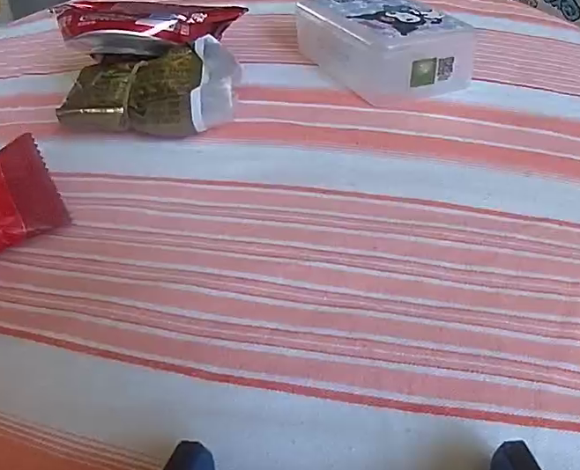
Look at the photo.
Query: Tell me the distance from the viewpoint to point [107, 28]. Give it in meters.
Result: 0.225 m, roughly.
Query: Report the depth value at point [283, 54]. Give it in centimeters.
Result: Approximately 28.5 cm.
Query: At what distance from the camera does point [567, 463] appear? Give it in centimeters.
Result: About 10.8 cm.
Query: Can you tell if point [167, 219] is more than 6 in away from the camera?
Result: Yes.
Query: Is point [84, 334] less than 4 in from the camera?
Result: No.
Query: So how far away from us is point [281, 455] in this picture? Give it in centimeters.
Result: About 11.8 cm.
